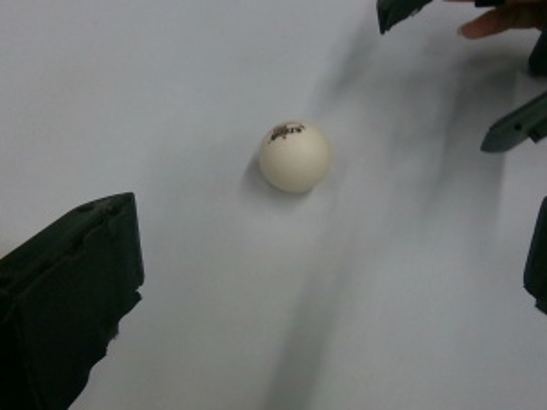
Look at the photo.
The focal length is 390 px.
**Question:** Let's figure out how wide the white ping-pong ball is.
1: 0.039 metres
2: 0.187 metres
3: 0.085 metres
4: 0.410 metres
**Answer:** 1

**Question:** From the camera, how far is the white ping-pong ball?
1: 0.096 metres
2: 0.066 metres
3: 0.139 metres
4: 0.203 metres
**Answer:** 4

